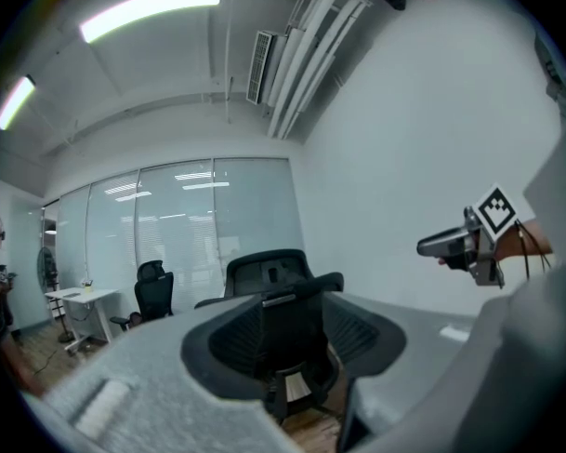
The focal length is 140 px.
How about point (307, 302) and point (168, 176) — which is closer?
point (307, 302)

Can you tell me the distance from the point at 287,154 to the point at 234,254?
60.72 inches

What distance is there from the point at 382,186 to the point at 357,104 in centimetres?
80.6

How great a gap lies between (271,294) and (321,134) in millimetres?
1853

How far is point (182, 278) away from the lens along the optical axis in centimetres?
137.3

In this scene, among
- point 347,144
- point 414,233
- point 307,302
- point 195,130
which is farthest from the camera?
point 195,130

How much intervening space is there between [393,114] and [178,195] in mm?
2224

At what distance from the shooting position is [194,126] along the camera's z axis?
1579 millimetres

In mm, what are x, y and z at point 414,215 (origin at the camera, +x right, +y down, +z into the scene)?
(845, -73, 693)

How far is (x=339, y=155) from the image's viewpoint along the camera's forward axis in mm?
1307

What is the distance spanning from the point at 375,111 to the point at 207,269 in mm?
2227

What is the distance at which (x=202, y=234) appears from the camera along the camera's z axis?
1502 millimetres

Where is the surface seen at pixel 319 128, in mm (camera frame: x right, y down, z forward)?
(454, -1255, 1553)

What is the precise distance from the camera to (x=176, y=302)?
130.9cm

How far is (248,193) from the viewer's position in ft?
5.61

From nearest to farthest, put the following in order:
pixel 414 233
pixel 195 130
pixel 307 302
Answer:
pixel 307 302 → pixel 414 233 → pixel 195 130

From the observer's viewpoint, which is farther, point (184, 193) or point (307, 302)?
point (184, 193)

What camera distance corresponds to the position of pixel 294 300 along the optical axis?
38.7 centimetres

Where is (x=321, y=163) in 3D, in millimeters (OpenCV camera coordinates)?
(475, -798, 1640)

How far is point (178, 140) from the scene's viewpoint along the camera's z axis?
150.2 centimetres

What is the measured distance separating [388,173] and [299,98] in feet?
4.18

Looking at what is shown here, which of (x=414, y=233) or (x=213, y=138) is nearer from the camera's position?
(x=414, y=233)

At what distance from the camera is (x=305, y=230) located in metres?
1.83
